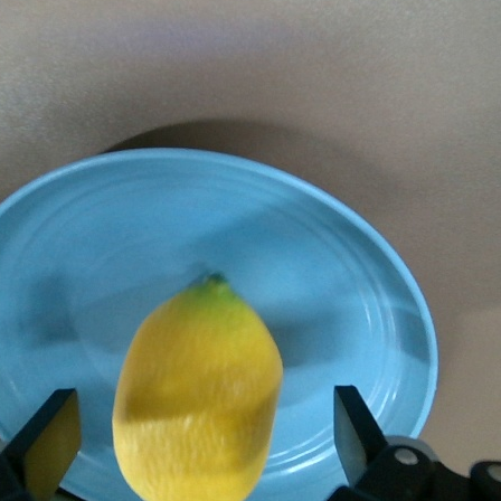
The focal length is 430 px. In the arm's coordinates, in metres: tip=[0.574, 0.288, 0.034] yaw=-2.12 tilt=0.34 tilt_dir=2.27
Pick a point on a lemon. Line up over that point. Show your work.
Lemon: at (202, 370)
Going straight down, the gripper lands at: (208, 392)
Offset right in the image ≈ -0.001 m
Offset up in the image ≈ 0.011 m
Image right, in the arm's axes = (cos(yaw), sin(yaw)) = (cos(-2.12), sin(-2.12)) = (-0.522, -0.853)
Image up, in the arm's axes = (-sin(yaw), cos(yaw)) = (0.853, -0.522)
Move = offset right · image right + offset up · image up = -0.001 · (-0.522, -0.853) + 0.011 · (0.853, -0.522) = (0.010, -0.005) m
New position = tip + move = (0.574, 0.288) + (0.010, -0.005) = (0.584, 0.283) m
Length of the move = √(0.010² + (-0.005)²) = 0.011 m
Lined up before moving (within 0.02 m)? 0.011 < 0.02, so yes
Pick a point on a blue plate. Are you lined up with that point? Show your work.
Blue plate: at (66, 267)
Going straight down, the gripper lands at: (208, 392)
Offset right in the image ≈ -0.068 m
Offset up in the image ≈ 0.030 m
Image right, in the arm's axes = (cos(yaw), sin(yaw)) = (cos(-2.12), sin(-2.12)) = (-0.522, -0.853)
Image up, in the arm's axes = (-sin(yaw), cos(yaw)) = (0.853, -0.522)
Move = offset right · image right + offset up · image up = -0.068 · (-0.522, -0.853) + 0.030 · (0.853, -0.522) = (0.061, 0.042) m
New position = tip + move = (0.574, 0.288) + (0.061, 0.042) = (0.635, 0.330) m
Length of the move = √(0.061² + 0.042²) = 0.074 m
Lined up (within 0.02 m)? 0.074 ≥ 0.02, so no
